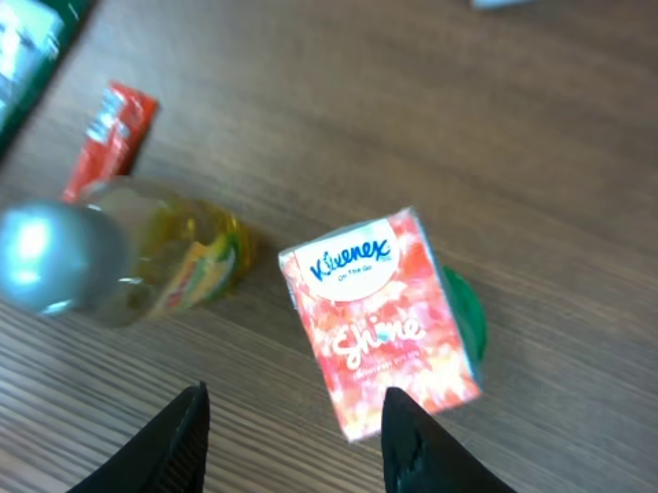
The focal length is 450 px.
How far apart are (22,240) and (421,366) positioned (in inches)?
5.22

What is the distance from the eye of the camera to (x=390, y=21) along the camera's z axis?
0.915 feet

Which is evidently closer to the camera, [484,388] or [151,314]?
[151,314]

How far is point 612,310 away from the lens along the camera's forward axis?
27.0 cm

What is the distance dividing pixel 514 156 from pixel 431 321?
0.514 feet

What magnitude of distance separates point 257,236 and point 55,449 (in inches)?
7.60

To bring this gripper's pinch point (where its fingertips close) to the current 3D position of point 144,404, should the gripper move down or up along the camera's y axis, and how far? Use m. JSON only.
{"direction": "down", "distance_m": 0.066}

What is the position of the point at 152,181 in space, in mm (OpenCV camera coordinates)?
(-114, -42, 278)

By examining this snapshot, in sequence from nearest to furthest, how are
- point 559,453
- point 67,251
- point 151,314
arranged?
point 67,251 < point 151,314 < point 559,453

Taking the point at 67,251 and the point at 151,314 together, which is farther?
the point at 151,314

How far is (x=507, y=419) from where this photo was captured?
27.0 centimetres

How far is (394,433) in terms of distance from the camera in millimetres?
84

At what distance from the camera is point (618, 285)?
0.271m

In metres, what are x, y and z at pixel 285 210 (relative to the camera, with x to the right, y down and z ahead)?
(-0.027, -0.023, 0.276)

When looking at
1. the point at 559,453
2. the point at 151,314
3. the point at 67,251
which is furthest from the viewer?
the point at 559,453

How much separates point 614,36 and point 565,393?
21.4 cm

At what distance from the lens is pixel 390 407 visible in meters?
0.087

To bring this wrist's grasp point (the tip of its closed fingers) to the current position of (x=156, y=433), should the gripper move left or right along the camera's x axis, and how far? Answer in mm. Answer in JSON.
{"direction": "left", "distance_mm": 20}

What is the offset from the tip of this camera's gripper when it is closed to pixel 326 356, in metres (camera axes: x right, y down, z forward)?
(0.007, 0.006, 0.070)

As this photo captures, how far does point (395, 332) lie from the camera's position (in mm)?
162

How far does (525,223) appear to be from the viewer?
27.3cm

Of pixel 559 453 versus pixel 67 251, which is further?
pixel 559 453

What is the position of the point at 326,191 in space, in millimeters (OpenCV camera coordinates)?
(-2, -34, 276)

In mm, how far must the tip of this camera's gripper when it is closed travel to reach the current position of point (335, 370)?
71

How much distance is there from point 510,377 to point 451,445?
22.4 centimetres

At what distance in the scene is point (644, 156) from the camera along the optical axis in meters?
0.273

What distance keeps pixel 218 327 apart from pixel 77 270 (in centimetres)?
16.4
